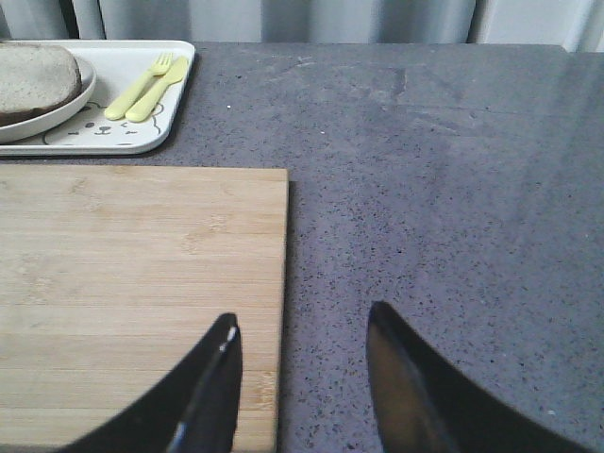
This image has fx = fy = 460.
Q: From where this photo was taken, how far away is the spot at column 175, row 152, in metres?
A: roughly 0.46 m
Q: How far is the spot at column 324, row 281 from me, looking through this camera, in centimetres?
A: roughly 33 cm
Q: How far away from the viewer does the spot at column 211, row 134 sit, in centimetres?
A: roughly 48 cm
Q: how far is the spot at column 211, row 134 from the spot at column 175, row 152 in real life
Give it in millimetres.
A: roughly 47 mm
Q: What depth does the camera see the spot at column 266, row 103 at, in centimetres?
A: roughly 54 cm
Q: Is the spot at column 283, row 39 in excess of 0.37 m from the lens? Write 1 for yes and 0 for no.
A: 1
